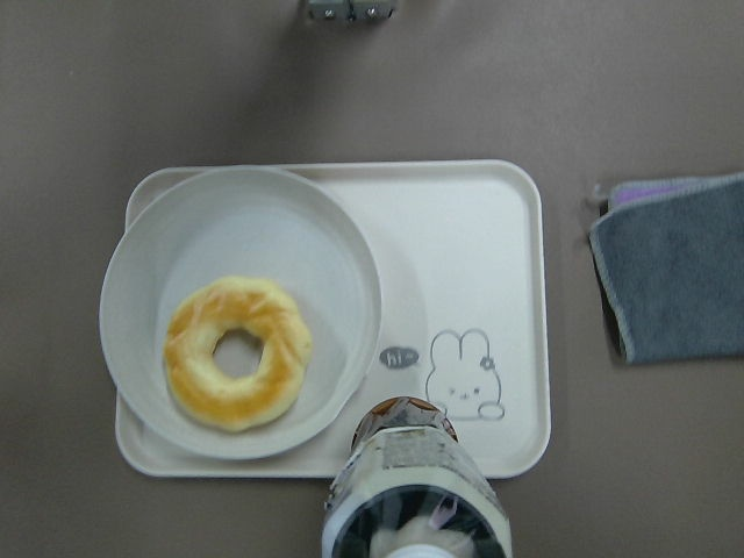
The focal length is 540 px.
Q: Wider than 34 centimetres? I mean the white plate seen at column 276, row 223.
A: no
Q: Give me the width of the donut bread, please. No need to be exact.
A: 10 centimetres, roughly.
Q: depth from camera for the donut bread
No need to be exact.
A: The camera is 36 centimetres from the donut bread.
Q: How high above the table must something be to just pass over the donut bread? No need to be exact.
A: It reaches 4 centimetres.
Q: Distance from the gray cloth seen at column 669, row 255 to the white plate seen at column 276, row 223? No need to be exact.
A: ~28 centimetres
